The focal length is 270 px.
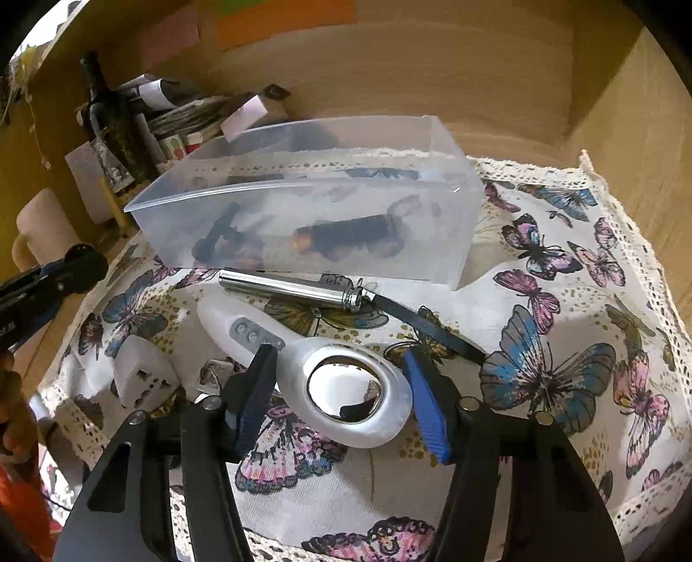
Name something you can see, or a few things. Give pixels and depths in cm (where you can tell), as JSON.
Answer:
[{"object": "white handheld magnifier", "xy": [346, 388], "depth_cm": 10.2}, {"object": "dark flashlight", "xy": [346, 235], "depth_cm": 15.5}, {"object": "butterfly cloth", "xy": [562, 346], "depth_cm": 12.0}, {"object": "clear plastic bin", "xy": [303, 225]}]

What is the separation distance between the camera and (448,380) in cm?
8.7

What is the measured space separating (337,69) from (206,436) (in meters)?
0.403

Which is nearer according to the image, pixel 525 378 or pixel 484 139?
pixel 525 378

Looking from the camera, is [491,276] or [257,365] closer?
[257,365]

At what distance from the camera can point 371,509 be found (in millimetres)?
86

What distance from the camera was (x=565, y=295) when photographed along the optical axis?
0.472ft

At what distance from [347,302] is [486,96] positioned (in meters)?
0.347

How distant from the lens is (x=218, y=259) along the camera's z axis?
0.636 ft

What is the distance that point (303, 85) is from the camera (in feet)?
0.981

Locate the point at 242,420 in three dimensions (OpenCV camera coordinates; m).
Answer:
(-0.029, 0.040, 0.069)

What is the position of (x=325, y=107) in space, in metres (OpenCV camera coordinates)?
(-0.019, -0.258, 0.323)

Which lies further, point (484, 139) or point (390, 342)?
point (484, 139)

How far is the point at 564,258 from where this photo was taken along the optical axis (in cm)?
16.5

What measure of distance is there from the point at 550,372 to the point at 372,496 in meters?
0.118

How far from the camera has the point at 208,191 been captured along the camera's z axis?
0.469ft

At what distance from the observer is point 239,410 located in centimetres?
7.1

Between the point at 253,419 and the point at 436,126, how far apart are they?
253 mm
